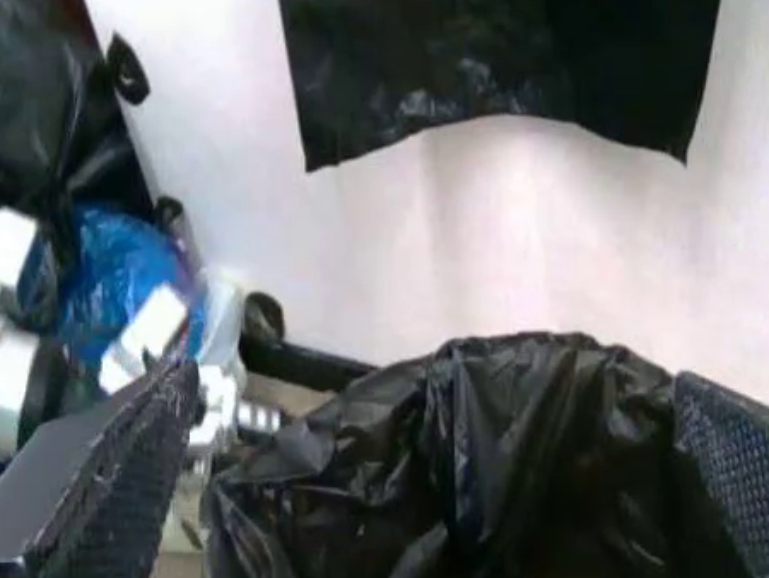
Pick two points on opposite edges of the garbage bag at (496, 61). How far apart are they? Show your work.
True size: about 27.0 cm
Endpoints: (291, 61), (708, 61)
Apparent size = 708 - 291 = 417 px
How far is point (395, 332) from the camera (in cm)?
67.0
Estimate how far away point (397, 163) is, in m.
0.56
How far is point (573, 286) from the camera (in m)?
0.52
